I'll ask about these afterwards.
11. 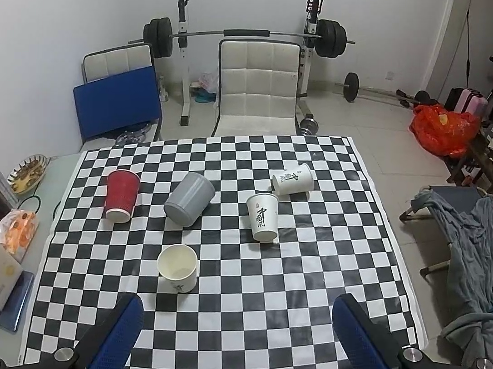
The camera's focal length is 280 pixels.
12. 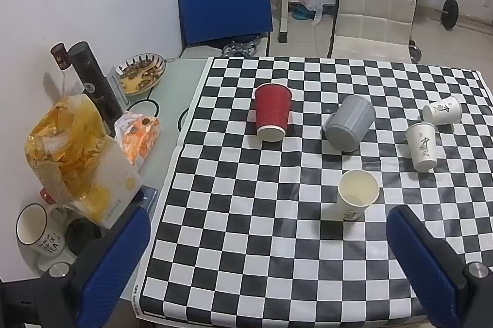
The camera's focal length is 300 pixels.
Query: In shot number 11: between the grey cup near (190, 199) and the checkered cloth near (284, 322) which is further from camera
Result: grey cup
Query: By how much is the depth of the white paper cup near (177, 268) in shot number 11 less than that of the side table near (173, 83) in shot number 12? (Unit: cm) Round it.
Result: 32
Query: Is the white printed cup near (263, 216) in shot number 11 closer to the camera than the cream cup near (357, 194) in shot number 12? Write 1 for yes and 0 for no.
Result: 0
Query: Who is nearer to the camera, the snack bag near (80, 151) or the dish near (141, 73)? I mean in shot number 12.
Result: snack bag
